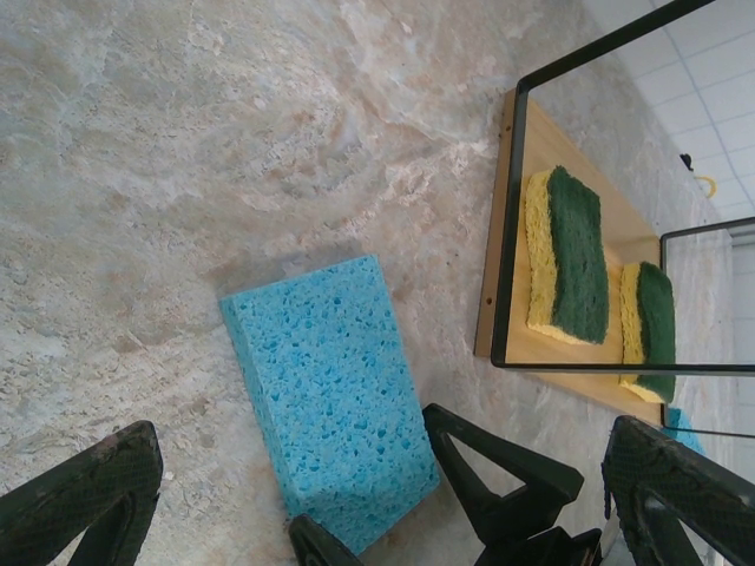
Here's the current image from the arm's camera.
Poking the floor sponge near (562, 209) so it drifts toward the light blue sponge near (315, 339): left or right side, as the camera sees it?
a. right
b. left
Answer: a
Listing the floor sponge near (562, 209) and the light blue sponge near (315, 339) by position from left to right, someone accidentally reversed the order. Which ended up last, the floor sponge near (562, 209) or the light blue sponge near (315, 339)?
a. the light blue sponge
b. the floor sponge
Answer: a
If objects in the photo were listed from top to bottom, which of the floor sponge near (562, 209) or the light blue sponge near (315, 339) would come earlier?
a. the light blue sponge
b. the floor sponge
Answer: b
